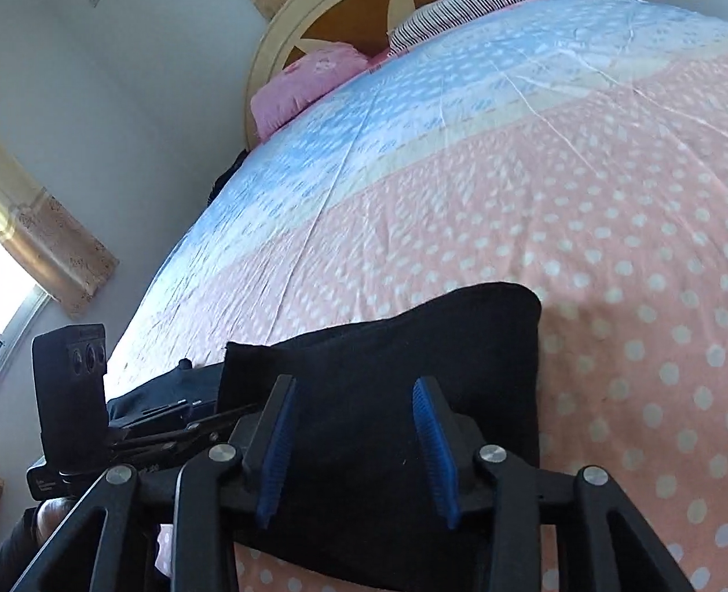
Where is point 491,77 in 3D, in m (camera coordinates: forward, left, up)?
(0.467, -0.207, 0.348)

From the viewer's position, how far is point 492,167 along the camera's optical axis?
290mm

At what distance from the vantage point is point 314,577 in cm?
15.0

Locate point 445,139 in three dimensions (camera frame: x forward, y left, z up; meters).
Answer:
(0.401, -0.102, 0.192)

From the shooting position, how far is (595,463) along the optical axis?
10.9 centimetres

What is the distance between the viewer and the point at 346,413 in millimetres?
182

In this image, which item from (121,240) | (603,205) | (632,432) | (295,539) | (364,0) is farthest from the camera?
(121,240)

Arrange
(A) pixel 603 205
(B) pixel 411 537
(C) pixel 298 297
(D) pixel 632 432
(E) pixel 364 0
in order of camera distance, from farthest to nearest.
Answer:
(E) pixel 364 0 → (C) pixel 298 297 → (A) pixel 603 205 → (B) pixel 411 537 → (D) pixel 632 432

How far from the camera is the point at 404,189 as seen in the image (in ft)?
1.215

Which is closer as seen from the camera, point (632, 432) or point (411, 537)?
point (632, 432)

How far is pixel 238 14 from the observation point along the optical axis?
142.0 centimetres

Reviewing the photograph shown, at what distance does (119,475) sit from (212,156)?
8.139 ft

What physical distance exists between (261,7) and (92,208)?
4.641ft

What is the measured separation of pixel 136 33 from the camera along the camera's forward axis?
144.0cm

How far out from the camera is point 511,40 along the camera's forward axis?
570 millimetres

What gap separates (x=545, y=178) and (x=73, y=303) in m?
1.800

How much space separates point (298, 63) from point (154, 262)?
130.8cm

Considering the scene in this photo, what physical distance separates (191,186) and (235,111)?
60.5 cm

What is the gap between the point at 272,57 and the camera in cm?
157.3

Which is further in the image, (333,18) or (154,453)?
(333,18)

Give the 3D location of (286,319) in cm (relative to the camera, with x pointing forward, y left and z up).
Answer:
(33.8, 7.5, -2.3)

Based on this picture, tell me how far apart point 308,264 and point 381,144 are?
0.837 ft

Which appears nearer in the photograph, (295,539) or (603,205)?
(295,539)
